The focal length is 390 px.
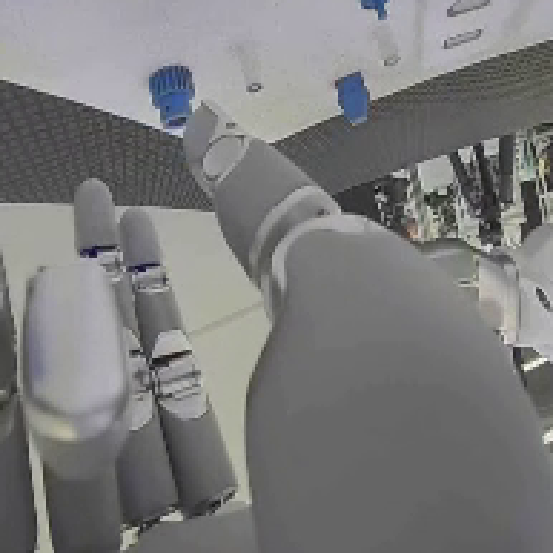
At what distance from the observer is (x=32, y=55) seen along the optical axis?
130 millimetres

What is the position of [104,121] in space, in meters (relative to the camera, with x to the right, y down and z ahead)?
(-0.101, -0.074, 0.209)

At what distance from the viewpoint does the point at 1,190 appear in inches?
9.34

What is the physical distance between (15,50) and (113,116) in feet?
0.273

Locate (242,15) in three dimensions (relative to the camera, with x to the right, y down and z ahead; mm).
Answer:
(-14, -93, 157)

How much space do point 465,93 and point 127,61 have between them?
0.320 m

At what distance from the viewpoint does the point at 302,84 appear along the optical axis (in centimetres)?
24.4

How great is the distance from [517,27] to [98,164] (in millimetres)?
303

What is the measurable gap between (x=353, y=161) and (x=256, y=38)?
0.351 metres

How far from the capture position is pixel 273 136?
325mm

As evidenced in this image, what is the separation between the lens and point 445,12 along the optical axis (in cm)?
17.9

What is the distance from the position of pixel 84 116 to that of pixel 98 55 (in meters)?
0.054

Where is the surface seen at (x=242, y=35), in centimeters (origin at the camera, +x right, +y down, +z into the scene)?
(-1.5, -9.2, 17.1)

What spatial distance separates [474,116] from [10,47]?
0.471 metres

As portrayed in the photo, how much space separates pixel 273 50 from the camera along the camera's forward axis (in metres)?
0.192

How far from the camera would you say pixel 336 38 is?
0.197 m

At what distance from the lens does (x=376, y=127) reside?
1.272 feet

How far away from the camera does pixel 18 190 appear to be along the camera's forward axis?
24.9cm
